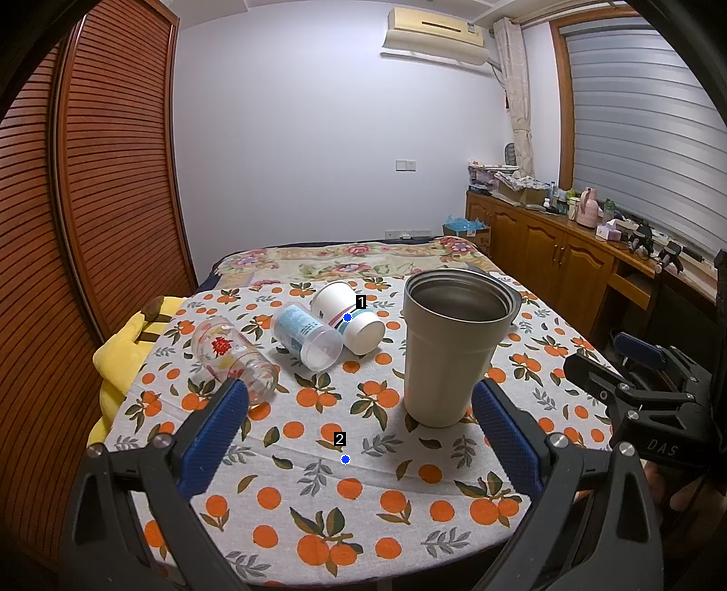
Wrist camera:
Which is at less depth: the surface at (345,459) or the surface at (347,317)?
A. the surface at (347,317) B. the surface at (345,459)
B.
